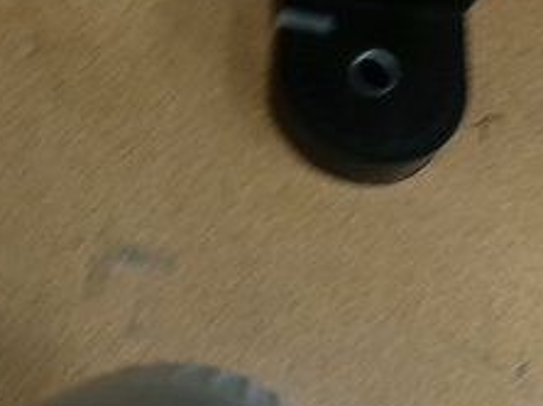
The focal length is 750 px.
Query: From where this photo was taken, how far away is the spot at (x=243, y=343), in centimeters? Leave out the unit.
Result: 39.8
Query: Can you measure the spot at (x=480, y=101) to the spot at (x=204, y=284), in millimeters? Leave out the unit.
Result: 218
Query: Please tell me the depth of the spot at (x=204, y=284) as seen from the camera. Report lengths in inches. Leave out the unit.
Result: 15.9
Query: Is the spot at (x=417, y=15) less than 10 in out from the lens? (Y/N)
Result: N.
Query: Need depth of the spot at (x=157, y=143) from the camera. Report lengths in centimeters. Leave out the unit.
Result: 42.8
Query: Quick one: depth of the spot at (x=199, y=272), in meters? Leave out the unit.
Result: 0.407
